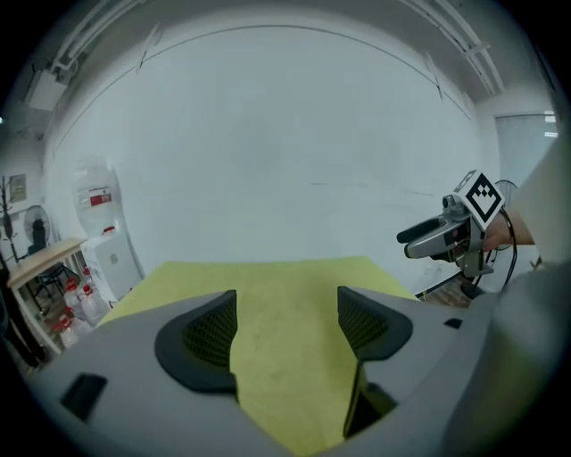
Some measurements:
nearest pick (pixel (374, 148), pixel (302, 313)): pixel (302, 313)
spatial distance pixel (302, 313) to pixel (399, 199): 0.848 metres
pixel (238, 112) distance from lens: 0.514 metres
